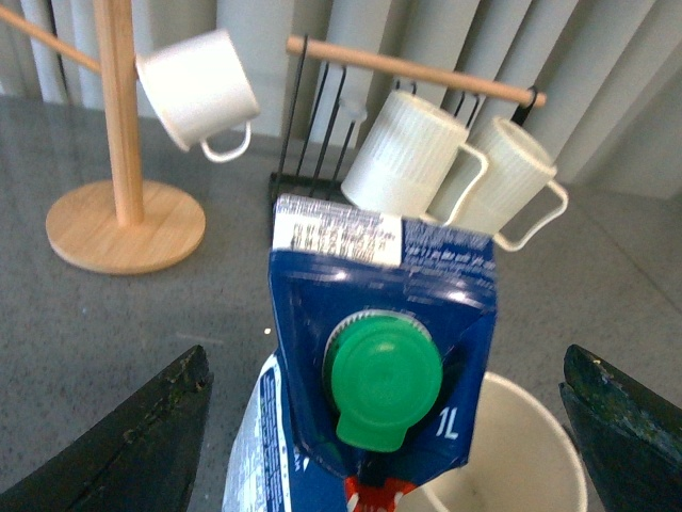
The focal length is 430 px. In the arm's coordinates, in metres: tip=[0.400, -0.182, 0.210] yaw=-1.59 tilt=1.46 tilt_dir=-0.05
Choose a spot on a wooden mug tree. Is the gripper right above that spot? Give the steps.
Wooden mug tree: at (123, 204)
Where the gripper would land: (378, 352)
Offset right in the image ≈ -0.160 m
Offset up in the image ≈ 0.244 m
Image right, in the arm's axes = (cos(yaw), sin(yaw)) = (cos(-1.59), sin(-1.59)) = (-0.019, -1.000)
Image up, in the arm's axes = (-sin(yaw), cos(yaw)) = (1.000, -0.019)
Move = offset right · image right + offset up · image up = -0.160 · (-0.019, -1.000) + 0.244 · (1.000, -0.019) = (0.247, 0.155) m
New position = tip + move = (0.400, -0.182) + (0.247, 0.155) = (0.647, -0.027) m
Distance to move = √(0.247² + 0.155²) = 0.292 m
Lined up (within 0.02 m)? 0.292 ≥ 0.02, so no
